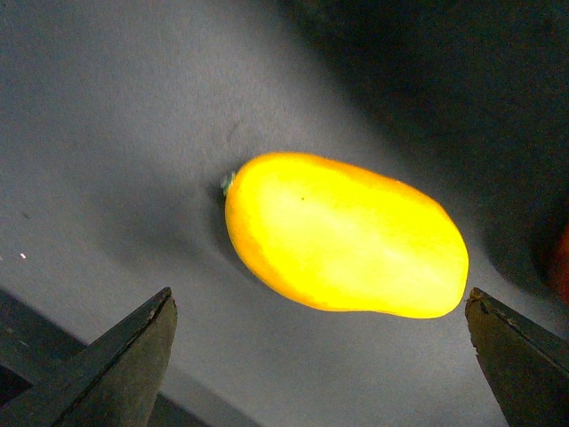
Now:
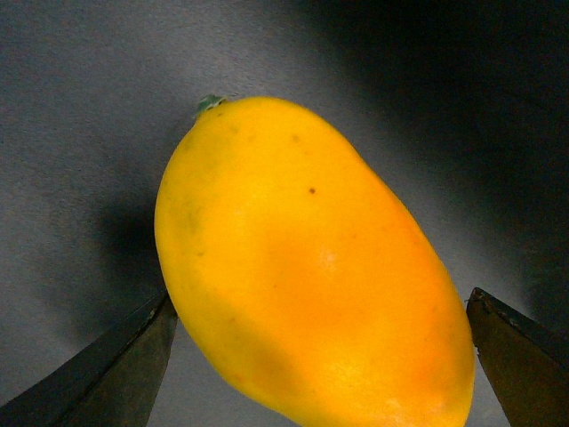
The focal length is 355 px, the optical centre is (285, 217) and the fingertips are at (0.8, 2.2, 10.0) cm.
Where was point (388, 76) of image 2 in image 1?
[364, 88]
